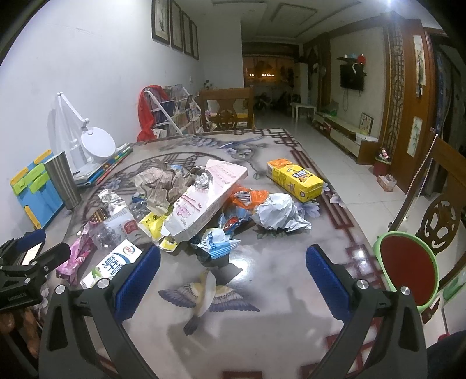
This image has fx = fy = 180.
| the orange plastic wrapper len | 5.1 centimetres. |
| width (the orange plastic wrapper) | 3.0 centimetres. |
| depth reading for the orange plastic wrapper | 25.9 centimetres. |
